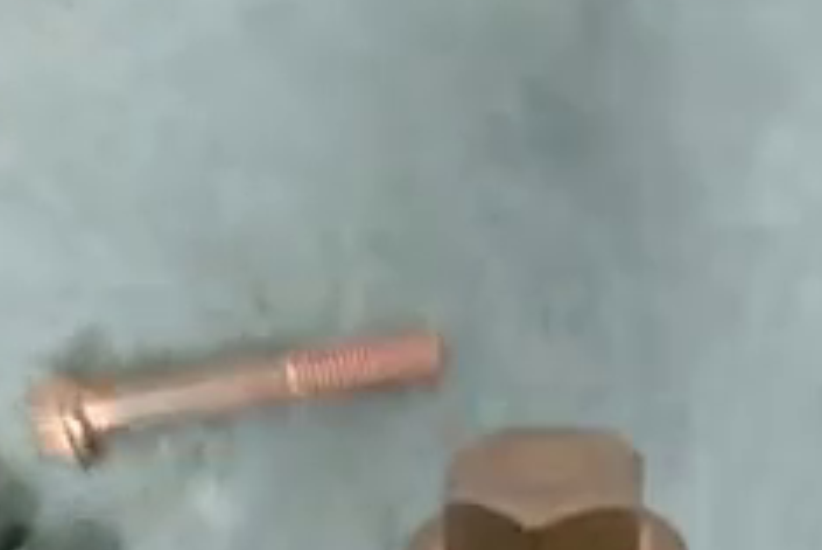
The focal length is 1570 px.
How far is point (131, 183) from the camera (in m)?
0.307
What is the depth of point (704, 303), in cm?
31.5
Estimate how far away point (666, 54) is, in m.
0.324
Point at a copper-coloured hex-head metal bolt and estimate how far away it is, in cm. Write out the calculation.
Pixel: (78, 415)
Endpoints: (33, 425), (442, 372)
Size in pixels = sqrt((442 - 33)**2 + (425 - 372)**2) = 412 px
Actual size ~ 7.3 cm
Depth = focal length * actual size / size in pixels = 1570 * 7.3 / 412 = 27.8 cm
